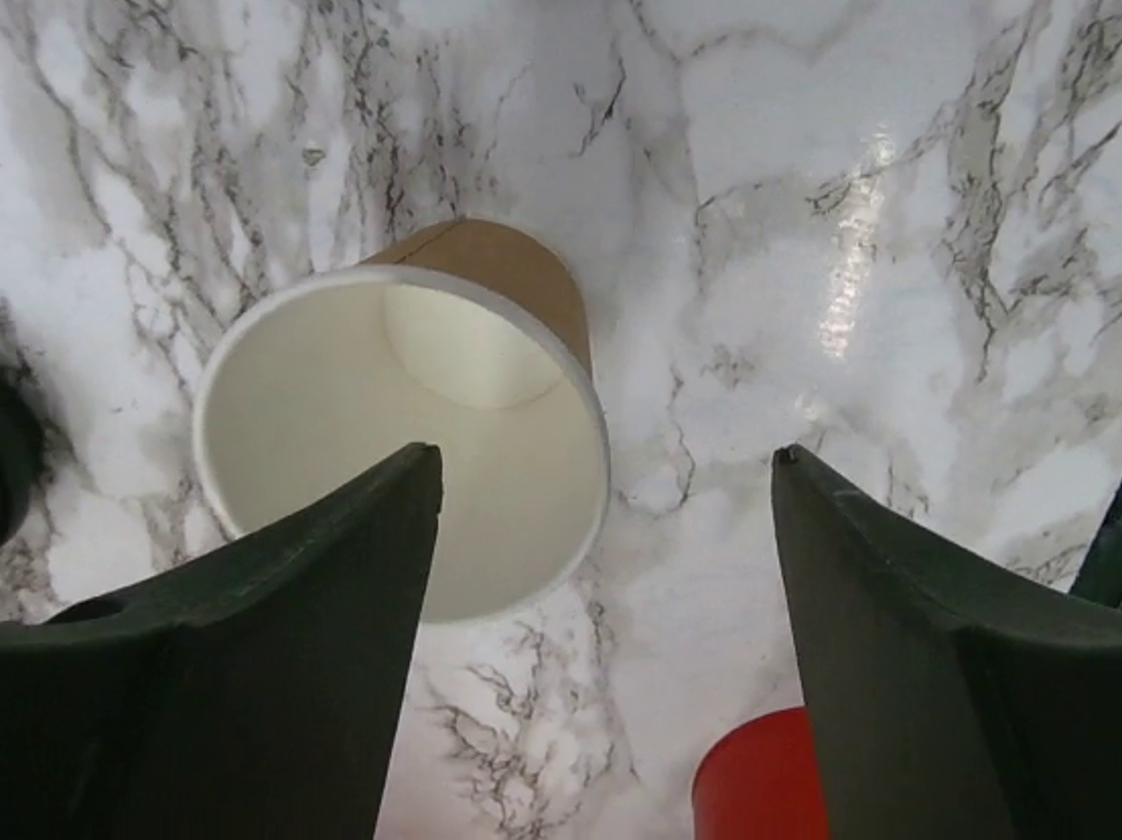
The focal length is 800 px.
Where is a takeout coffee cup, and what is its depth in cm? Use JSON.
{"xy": [445, 343], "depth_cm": 25.6}
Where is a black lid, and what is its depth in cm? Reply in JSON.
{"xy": [13, 433], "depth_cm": 25.3}
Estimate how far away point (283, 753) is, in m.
0.088
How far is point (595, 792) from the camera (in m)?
0.343
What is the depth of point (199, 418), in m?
0.162
